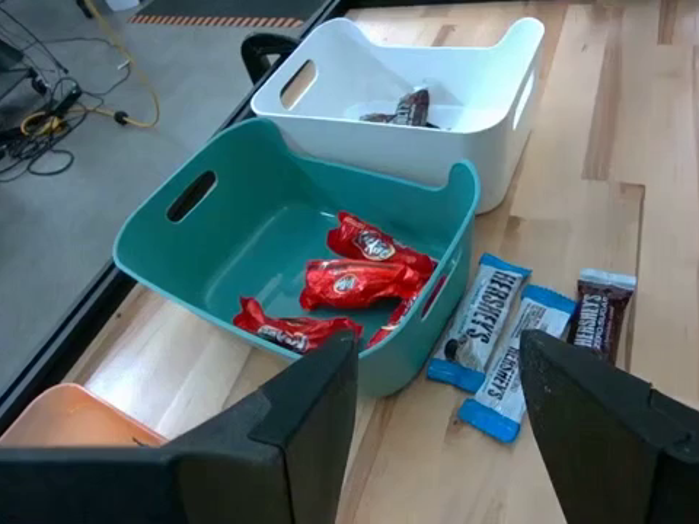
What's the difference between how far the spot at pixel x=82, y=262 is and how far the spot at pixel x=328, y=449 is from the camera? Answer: 70.1 inches
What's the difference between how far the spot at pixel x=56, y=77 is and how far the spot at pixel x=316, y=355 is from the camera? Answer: 111.2 inches
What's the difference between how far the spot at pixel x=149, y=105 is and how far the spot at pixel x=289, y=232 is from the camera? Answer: 83.5 inches
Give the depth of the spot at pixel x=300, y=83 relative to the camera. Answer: 16.6 inches
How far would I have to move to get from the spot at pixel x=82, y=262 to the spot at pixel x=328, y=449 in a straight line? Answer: 80.2 inches
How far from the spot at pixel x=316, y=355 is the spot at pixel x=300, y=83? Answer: 14.8 inches
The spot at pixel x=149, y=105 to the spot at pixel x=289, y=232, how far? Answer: 96.5 inches
